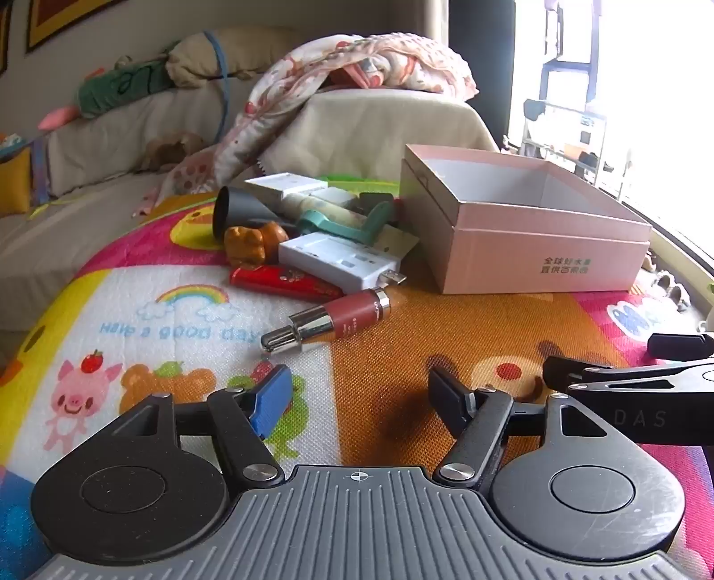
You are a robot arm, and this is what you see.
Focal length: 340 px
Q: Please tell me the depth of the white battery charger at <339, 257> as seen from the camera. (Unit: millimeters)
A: Approx. 222 mm.
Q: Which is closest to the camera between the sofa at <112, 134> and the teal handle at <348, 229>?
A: The teal handle.
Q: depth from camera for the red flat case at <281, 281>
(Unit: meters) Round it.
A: Approx. 0.22 m.
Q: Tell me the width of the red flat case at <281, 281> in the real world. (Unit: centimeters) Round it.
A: Approx. 2 cm.
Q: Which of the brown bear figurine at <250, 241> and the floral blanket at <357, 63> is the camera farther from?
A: The floral blanket.
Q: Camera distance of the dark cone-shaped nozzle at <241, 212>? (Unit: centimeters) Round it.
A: Approx. 26 cm.
